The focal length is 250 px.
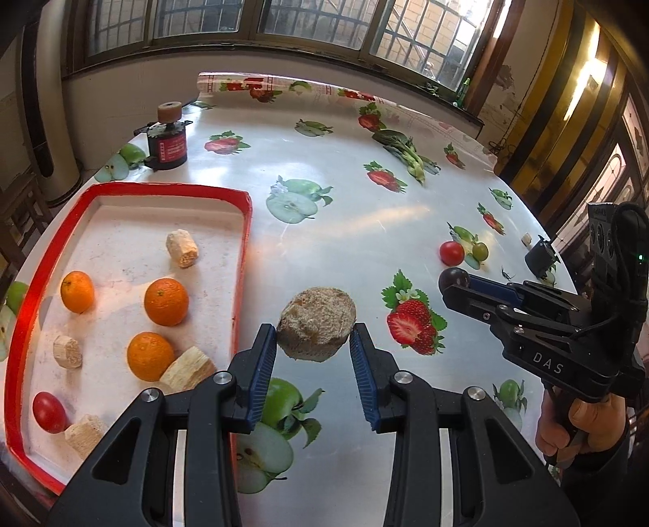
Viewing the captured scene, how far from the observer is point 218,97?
44.5 centimetres

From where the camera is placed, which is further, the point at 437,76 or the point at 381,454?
the point at 437,76

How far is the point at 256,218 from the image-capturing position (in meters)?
0.263

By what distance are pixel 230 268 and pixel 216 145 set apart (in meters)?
0.248

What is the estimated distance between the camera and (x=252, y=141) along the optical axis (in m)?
0.371

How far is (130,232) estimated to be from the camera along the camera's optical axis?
20.6 cm

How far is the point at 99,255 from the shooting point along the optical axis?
18.1cm

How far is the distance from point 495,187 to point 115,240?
0.839 metres

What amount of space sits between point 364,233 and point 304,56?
1.176 m

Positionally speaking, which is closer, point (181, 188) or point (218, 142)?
point (181, 188)

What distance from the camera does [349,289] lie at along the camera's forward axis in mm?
232

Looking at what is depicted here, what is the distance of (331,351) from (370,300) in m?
0.122

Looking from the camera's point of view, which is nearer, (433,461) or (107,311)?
(433,461)

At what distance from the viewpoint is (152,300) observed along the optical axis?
0.148 meters

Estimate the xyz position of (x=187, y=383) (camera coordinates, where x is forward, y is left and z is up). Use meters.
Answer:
(0.126, 0.075, -0.071)

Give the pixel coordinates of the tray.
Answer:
(239,251)

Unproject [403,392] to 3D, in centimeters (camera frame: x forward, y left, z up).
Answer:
(7.1, -3.0, -4.2)

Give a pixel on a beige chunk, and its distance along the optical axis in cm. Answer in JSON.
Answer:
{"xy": [316, 324], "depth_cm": 11.2}

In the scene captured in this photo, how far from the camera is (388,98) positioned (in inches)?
41.35
